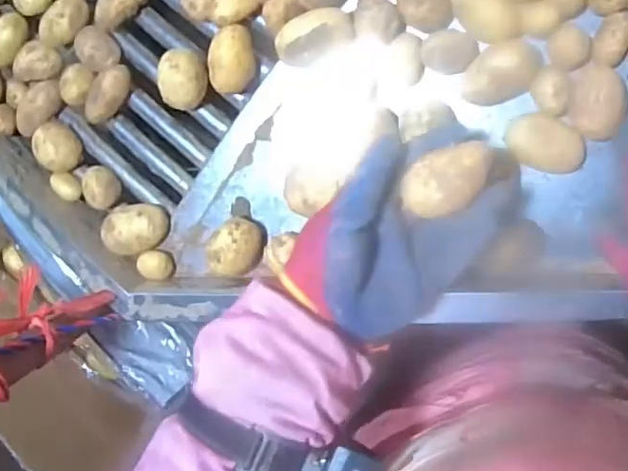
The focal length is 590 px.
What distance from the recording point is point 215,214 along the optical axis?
518 mm

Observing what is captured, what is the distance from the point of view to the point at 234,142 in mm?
498

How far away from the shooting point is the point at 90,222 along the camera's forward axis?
1.755 ft

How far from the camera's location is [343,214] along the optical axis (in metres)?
0.343

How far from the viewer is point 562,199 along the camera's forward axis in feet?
1.481

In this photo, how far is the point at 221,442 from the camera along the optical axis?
32.3 cm

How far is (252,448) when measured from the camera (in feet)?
1.051

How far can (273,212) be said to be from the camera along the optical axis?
506 millimetres
